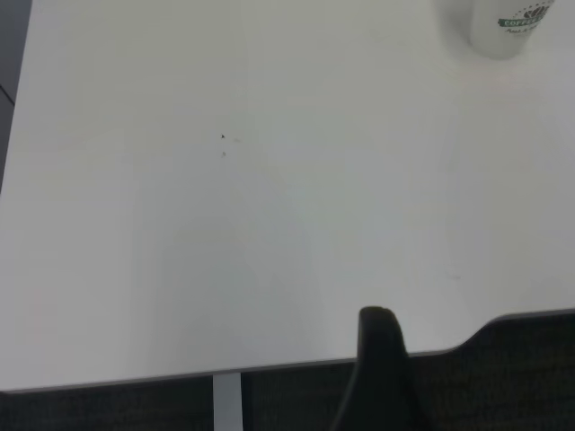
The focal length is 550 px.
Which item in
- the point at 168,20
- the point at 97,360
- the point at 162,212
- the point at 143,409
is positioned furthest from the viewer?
the point at 143,409

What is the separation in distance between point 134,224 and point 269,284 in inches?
5.64

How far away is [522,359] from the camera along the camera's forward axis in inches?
52.40

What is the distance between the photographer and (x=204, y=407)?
1353 mm

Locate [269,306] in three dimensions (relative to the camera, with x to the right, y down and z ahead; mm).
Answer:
(-21, 75, 485)

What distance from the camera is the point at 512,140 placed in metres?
0.552

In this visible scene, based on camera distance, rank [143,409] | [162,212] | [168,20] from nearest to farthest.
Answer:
[162,212] → [168,20] → [143,409]

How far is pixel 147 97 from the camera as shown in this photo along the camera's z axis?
592mm

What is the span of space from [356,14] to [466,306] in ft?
1.172

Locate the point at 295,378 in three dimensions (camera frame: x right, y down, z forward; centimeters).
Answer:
(0.4, 38.9, 136.9)

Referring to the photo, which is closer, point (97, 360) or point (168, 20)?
point (97, 360)

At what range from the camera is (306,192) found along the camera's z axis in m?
0.534

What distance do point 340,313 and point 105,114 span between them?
1.064 feet

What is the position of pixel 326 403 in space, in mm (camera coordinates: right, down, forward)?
(80, 441, 1341)

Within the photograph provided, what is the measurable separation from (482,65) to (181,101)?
324 mm

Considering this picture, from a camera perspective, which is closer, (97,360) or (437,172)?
(97,360)

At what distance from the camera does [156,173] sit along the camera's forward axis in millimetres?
549

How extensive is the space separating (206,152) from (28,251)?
0.626 feet

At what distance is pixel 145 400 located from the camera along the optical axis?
4.488ft

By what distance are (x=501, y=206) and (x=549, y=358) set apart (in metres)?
0.972

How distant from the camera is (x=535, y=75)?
1.924 ft

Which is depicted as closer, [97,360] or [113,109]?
[97,360]

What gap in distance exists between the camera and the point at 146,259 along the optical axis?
0.509 metres
